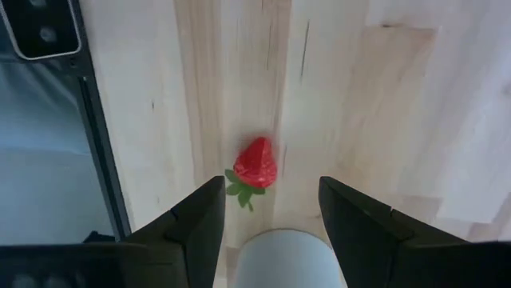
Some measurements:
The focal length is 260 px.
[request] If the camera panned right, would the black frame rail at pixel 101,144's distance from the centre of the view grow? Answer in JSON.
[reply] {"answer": "yes"}
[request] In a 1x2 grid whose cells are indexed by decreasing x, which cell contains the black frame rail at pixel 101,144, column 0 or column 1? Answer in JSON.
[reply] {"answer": "column 1"}
